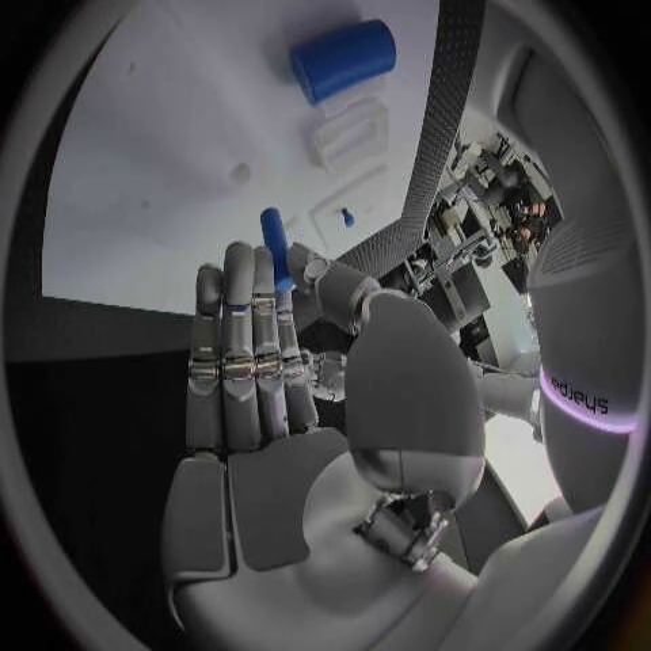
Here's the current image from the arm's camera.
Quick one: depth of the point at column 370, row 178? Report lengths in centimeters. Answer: 19.5 cm.
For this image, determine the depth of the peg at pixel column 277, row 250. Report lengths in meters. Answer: 0.121 m.
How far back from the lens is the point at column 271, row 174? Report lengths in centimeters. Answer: 13.6 cm.
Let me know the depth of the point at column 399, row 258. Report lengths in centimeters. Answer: 60.5 cm.
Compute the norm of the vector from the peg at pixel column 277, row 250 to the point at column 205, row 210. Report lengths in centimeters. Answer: 8.2 cm.
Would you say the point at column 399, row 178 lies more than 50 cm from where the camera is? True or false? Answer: False.
